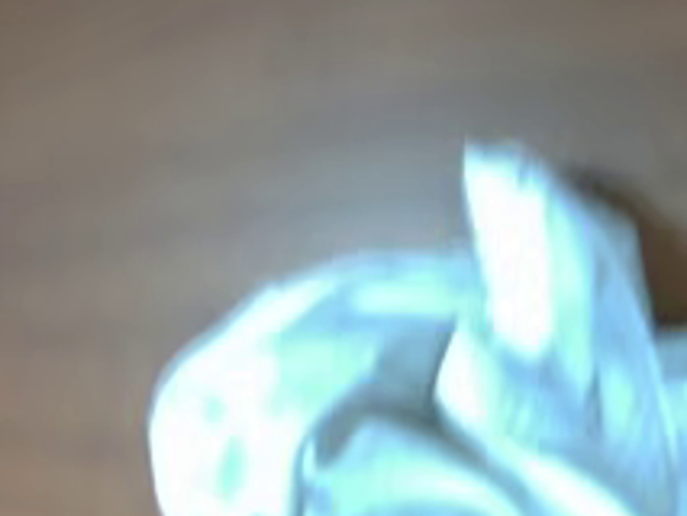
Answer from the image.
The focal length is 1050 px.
> Q: distance between pixel [643, 120] and pixel [578, 114], in m? Format: JSON
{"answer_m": 0.025}
> Depth reading at pixel [182, 137], in m? Format: JSON
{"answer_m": 0.491}
> Estimate the distance from the camera to pixel [643, 120]. Give it in m. Format: JSON
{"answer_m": 0.333}
> Check whether the distance from the camera to pixel [120, 401] exceeds 0.75 meters. Format: JSON
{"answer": false}
> Quick one: pixel [591, 4] nearer the lens than pixel [201, 214]? Format: JSON
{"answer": true}
> From where this photo was taken, how far away is pixel [485, 101], in m? Format: JSON
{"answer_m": 0.378}
> What depth does the camera see pixel [578, 114] at, in m? Format: JSON
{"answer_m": 0.350}
> Pixel [591, 4] is how far from pixel [120, 401], in m? Format: JSON
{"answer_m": 0.273}
